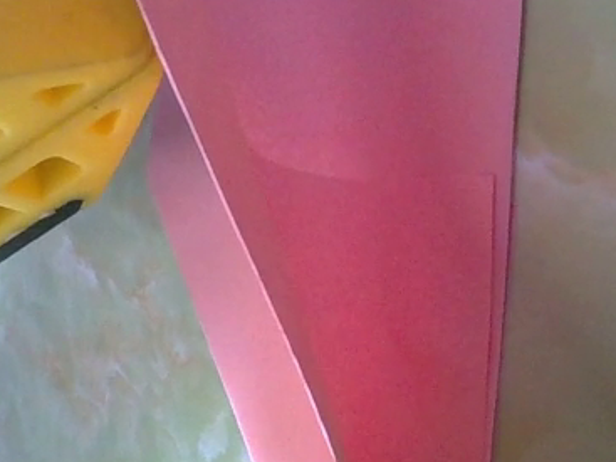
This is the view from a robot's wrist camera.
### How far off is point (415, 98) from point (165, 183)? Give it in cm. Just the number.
8.6

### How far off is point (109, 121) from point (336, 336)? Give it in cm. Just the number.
4.7

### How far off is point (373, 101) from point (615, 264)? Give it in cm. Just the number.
4.2

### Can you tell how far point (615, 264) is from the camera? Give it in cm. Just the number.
7.5

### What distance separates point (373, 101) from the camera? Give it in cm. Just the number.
9.8

